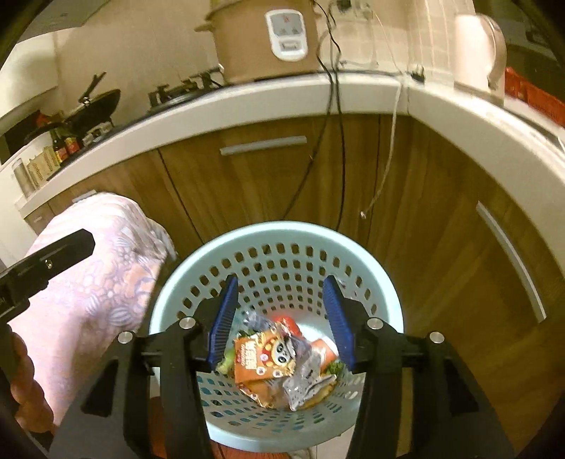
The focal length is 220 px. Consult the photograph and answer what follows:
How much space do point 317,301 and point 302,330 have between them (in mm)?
89

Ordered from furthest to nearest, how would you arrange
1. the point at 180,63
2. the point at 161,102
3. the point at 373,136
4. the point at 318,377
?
1. the point at 180,63
2. the point at 161,102
3. the point at 373,136
4. the point at 318,377

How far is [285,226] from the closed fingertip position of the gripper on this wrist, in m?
0.167

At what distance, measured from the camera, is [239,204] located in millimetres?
430

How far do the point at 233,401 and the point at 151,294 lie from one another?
0.596 ft

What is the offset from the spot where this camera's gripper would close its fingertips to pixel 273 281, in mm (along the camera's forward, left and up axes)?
(225, 16, -49)

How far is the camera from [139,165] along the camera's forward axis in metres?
0.359

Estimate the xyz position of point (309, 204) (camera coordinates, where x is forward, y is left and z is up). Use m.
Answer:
(0.424, -0.053, 0.050)

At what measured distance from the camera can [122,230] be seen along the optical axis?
273mm

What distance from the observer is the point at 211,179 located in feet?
1.276

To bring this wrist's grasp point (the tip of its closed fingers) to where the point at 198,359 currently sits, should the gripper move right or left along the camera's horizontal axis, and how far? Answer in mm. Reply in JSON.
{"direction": "left", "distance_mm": 30}

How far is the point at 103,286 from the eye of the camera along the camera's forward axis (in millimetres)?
194

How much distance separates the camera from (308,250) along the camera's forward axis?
30.2 centimetres

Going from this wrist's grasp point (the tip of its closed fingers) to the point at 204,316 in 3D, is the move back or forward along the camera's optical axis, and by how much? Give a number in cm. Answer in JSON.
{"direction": "back", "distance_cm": 4.6}

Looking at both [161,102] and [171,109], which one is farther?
[161,102]

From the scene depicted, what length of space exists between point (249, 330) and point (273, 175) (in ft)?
0.887

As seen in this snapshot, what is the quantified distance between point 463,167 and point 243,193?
369 millimetres

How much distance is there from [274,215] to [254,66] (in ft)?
1.096

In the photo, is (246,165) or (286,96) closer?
(286,96)

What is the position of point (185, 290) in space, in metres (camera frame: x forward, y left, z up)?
(0.257, 0.126, -0.080)

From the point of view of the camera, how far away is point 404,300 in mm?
410

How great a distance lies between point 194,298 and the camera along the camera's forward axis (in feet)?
0.888

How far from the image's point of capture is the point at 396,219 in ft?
1.427

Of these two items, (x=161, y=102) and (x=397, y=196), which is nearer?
(x=397, y=196)

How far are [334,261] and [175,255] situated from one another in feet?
1.122

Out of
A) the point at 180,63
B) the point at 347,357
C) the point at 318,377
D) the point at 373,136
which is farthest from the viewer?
the point at 180,63

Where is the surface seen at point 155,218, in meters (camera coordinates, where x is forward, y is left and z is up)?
(0.458, 0.302, 0.027)
